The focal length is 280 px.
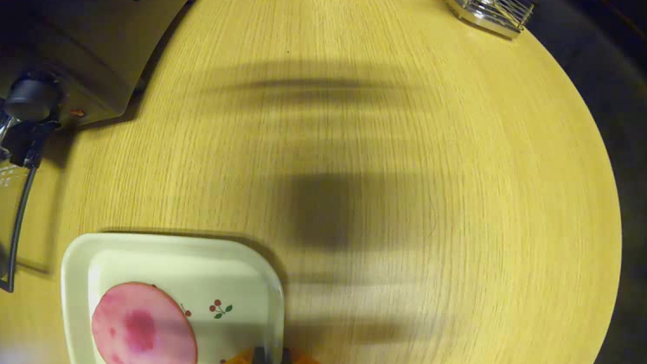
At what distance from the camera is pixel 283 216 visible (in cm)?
15.2

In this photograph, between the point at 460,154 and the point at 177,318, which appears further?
the point at 460,154

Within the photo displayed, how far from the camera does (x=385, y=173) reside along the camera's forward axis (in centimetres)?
15.6

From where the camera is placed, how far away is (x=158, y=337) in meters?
0.124

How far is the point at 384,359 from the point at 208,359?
10.5 centimetres

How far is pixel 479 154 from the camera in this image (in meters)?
0.158

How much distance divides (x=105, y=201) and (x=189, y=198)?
7.2 centimetres

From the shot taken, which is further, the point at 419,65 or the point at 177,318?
the point at 419,65

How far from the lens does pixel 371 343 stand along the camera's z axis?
130 millimetres

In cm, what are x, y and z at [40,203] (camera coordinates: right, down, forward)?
(-24.5, 0.3, 15.7)

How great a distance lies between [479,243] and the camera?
0.468 ft

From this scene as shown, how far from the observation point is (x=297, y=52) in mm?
184

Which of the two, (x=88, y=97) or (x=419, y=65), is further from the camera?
(x=419, y=65)

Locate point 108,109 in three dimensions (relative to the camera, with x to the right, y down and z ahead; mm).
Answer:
(-140, -68, 149)

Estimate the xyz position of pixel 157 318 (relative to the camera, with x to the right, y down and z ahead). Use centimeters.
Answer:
(-9.7, 9.0, 12.8)

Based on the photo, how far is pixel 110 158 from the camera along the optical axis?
168 millimetres

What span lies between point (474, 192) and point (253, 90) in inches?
6.02

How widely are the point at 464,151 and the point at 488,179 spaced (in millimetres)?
24

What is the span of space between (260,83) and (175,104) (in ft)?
0.208

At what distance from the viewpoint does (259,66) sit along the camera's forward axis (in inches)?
7.16

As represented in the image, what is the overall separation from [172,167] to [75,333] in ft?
0.521
